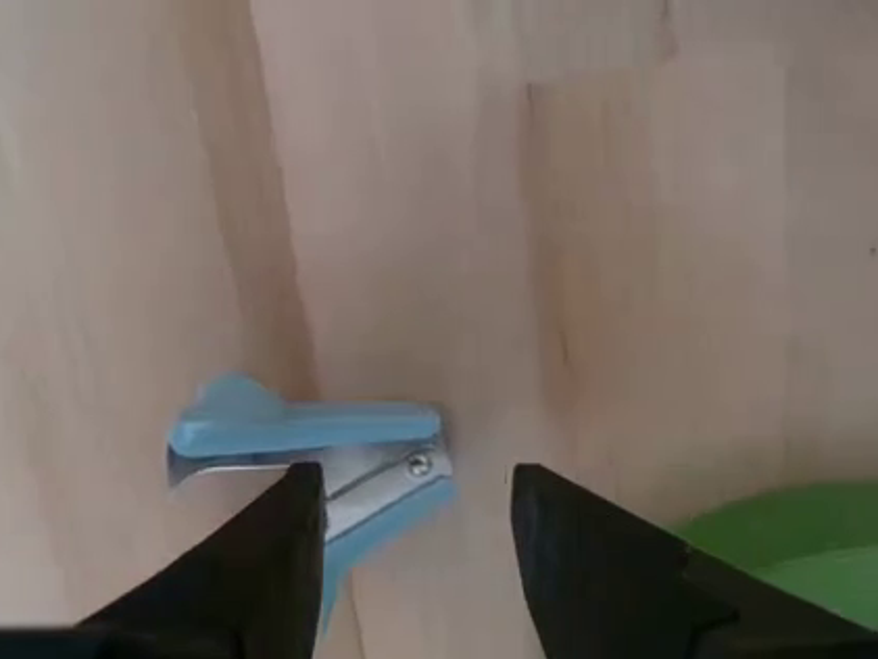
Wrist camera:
Operator: In this picture, the blue staple remover @ (311, 443) is left of the gripper or right?
Robot: left
Operator: Need depth of the blue staple remover @ (311, 443) from the camera.
Robot: 13.0 cm
